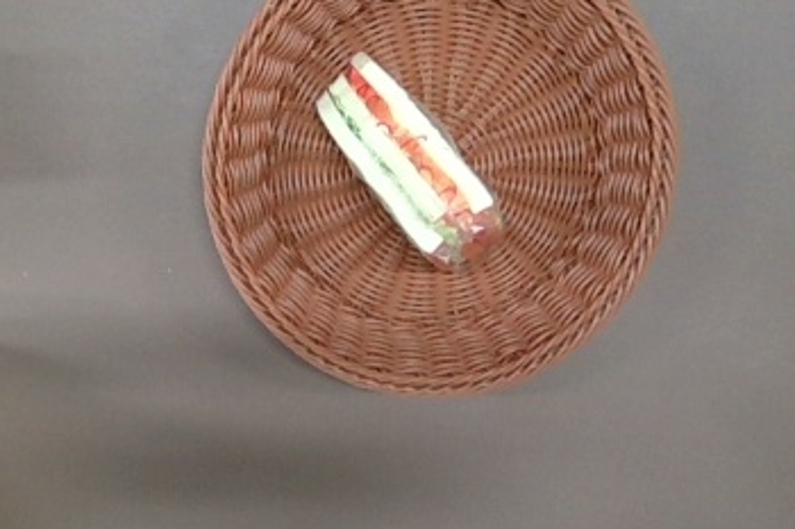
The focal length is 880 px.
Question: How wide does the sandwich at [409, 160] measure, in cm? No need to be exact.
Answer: Approximately 5 centimeters.

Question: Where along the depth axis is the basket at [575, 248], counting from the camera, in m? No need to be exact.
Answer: Approximately 0.59 meters.

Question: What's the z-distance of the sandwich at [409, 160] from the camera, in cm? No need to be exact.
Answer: Approximately 51 centimeters.

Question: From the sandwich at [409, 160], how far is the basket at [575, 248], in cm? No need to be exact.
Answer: Approximately 15 centimeters.

